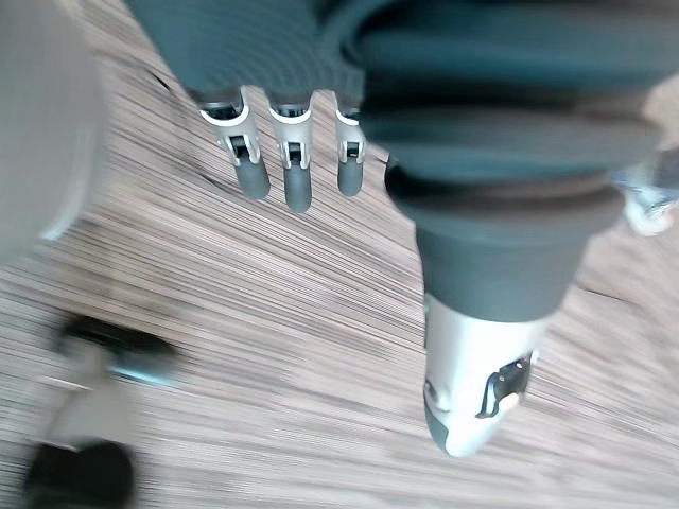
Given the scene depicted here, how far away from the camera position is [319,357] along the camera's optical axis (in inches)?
26.76

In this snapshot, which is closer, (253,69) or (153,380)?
(253,69)

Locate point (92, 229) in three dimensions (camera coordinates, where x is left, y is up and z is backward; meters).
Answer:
(0.379, 0.049, -0.481)

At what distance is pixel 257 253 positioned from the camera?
595mm

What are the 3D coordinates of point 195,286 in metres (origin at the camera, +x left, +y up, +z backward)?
(0.261, -0.042, -0.555)

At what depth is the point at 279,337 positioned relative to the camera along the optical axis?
63.5 centimetres

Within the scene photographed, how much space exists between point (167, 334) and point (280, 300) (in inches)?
7.83

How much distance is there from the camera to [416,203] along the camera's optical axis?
0.060 meters

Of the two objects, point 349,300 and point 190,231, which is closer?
point 190,231

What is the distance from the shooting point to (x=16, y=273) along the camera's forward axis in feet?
1.465

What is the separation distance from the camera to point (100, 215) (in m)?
0.483

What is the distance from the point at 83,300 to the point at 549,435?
4.465ft

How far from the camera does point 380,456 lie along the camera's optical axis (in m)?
0.783

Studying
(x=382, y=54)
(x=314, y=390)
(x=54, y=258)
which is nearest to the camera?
(x=382, y=54)

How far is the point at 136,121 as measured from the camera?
48.7 cm

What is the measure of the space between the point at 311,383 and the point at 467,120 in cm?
69.4

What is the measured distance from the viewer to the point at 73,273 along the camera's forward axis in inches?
18.79

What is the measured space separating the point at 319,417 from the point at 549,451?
915 mm

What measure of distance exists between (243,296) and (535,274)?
58.8cm

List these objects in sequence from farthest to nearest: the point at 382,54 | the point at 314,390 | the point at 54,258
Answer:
the point at 314,390
the point at 54,258
the point at 382,54

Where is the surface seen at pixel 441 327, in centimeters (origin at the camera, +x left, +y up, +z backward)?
(-1.9, -1.3, -6.3)

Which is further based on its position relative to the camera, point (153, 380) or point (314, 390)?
point (314, 390)
